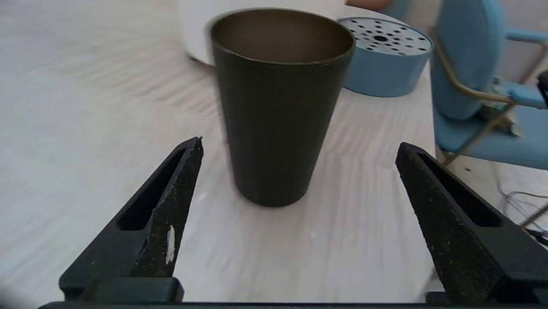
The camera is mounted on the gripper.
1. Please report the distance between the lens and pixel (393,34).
Around 34.2 cm.
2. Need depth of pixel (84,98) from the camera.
Around 28.5 cm.
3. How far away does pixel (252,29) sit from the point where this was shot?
Around 17.1 cm.
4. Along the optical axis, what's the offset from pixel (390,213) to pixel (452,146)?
Around 67.4 cm.
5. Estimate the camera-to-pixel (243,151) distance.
Around 17.1 cm.
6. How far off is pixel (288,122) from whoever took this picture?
Around 14.9 cm.
